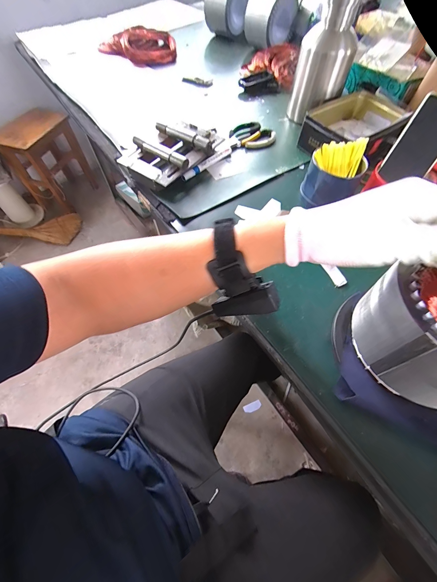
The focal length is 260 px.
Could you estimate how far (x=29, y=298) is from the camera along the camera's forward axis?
8.57 inches

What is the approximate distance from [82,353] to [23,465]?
103.1 cm

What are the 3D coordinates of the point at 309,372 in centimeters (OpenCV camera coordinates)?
(12.1, 10.8, 34.3)

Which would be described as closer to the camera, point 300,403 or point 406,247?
point 406,247

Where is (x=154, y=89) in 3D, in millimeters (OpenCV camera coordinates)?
(-243, -771, 984)

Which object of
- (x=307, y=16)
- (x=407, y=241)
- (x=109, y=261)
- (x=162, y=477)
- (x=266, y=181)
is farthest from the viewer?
(x=307, y=16)

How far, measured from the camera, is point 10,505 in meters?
0.191

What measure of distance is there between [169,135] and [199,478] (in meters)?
0.669

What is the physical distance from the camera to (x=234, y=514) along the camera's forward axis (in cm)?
36.4

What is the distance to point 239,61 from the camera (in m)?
0.916

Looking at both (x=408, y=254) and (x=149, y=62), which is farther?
(x=149, y=62)

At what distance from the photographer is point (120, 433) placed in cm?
39.1

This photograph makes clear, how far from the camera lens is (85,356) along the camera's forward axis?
1139mm

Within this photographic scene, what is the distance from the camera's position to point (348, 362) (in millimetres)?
330

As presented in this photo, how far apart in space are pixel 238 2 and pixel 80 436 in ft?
4.696

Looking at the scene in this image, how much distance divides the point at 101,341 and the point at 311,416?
933 millimetres

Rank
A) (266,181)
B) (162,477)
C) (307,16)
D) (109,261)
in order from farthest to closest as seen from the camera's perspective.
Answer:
(307,16), (266,181), (162,477), (109,261)

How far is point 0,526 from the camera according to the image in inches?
6.94

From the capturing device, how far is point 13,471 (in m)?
0.206

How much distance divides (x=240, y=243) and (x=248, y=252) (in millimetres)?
12

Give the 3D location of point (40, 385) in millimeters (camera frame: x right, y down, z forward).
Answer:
(-756, 403, 1096)

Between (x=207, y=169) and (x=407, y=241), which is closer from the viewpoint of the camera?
(x=407, y=241)

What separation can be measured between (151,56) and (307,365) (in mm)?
1160
